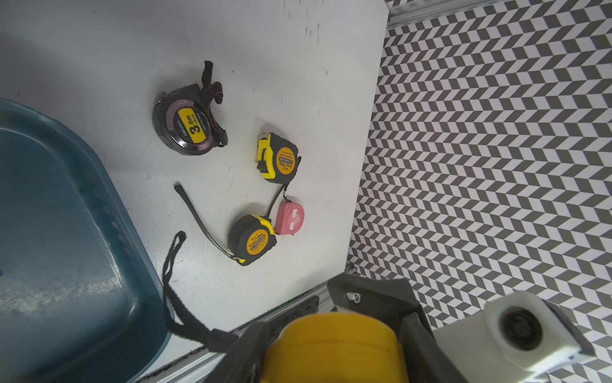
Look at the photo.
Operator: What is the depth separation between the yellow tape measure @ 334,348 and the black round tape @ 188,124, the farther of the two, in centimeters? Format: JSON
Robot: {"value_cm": 17.2}
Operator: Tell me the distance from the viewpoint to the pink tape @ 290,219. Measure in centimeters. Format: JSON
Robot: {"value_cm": 44.7}
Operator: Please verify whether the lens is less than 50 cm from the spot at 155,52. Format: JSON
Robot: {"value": true}
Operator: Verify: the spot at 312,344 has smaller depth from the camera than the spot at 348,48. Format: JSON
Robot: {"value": true}
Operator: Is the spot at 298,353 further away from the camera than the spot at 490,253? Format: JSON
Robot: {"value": false}
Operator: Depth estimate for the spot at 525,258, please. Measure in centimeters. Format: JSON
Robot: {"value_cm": 51.2}
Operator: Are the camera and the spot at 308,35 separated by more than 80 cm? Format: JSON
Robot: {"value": false}
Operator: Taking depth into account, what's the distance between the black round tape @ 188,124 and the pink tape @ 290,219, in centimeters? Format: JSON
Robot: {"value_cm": 25.2}
